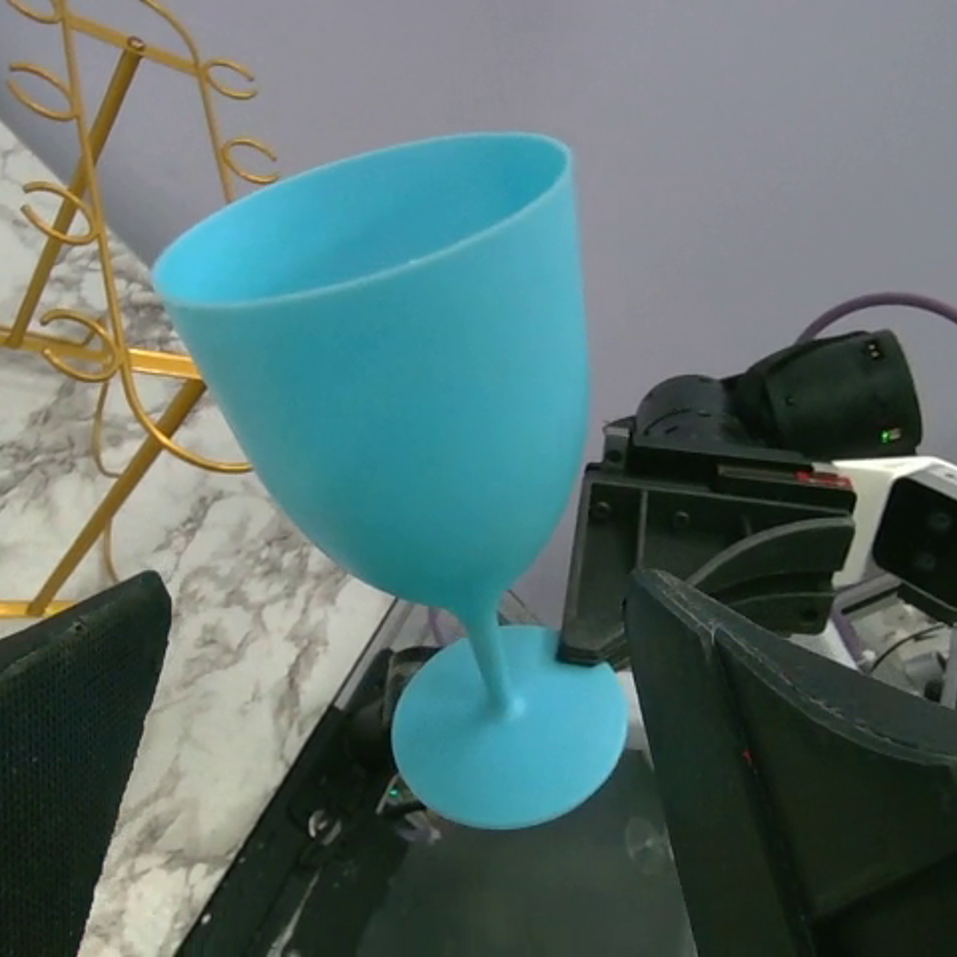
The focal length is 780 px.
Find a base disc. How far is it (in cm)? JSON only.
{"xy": [487, 768], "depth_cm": 23.0}
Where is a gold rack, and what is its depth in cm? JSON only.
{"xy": [118, 357], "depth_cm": 33.3}
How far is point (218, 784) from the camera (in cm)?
61.0
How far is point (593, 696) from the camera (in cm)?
24.4
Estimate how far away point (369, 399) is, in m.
0.142
